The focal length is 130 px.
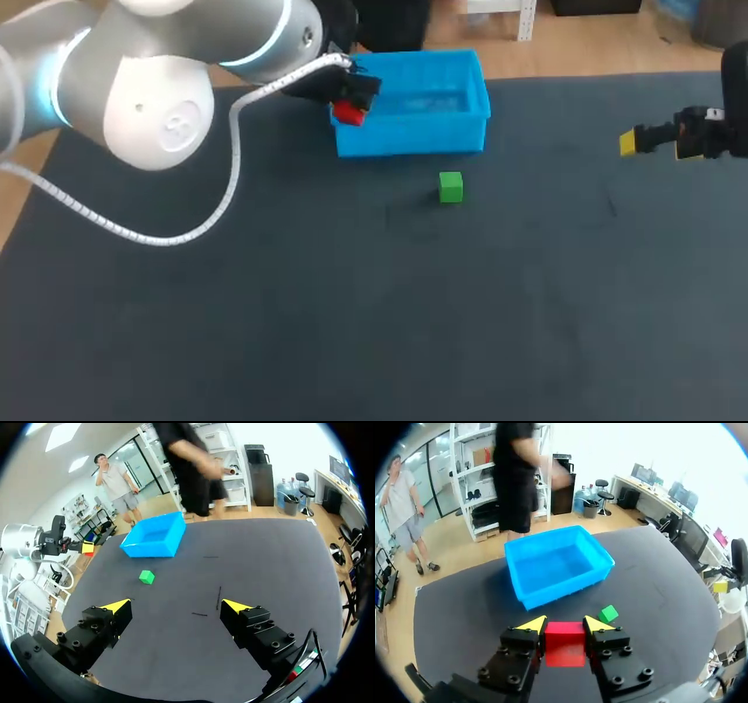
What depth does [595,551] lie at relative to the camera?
1.117ft

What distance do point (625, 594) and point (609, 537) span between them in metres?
0.246

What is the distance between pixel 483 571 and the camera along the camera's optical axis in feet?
1.115

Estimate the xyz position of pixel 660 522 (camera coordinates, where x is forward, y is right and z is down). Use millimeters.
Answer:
(1398, 1378, -580)

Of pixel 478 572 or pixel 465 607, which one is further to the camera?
pixel 478 572

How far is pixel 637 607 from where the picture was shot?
0.287m

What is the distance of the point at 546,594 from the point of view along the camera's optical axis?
0.250 m

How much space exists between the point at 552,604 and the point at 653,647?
0.912 ft

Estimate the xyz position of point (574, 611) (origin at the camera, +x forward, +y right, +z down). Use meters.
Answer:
(0.279, 0.028, 0.109)

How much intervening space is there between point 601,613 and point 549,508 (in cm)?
171.2

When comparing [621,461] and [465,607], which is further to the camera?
[621,461]

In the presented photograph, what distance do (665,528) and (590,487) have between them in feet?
4.538

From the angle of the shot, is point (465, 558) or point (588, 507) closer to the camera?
point (465, 558)

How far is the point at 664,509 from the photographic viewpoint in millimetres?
1785

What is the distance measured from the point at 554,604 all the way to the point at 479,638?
196 millimetres

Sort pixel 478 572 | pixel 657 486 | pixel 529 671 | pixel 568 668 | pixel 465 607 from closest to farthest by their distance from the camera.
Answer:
pixel 529 671 → pixel 568 668 → pixel 465 607 → pixel 478 572 → pixel 657 486

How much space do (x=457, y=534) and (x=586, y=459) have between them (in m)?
2.409

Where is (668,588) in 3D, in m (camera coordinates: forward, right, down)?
(0.329, 0.361, 0.083)

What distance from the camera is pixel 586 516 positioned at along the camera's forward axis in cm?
195.5

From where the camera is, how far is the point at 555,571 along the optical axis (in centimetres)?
34.6

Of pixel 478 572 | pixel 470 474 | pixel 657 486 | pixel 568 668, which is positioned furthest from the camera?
pixel 657 486

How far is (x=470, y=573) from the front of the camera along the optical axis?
330 mm

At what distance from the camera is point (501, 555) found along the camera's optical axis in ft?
4.413
